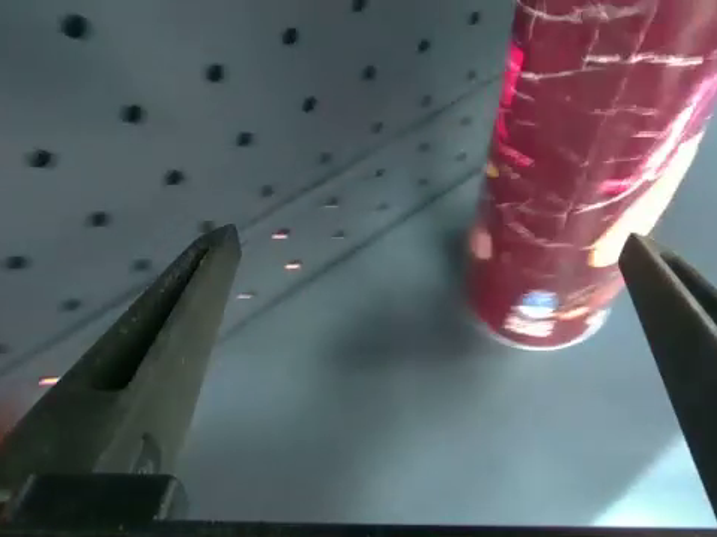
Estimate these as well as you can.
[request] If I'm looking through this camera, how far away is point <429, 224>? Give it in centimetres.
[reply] 25.2 cm
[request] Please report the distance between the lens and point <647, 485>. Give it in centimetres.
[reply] 18.1 cm
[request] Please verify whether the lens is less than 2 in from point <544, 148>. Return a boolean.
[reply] false
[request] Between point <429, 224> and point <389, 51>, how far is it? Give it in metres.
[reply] 0.101 m
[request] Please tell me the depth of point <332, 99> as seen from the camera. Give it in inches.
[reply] 6.7 in
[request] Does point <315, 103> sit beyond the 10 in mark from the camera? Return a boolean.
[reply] false
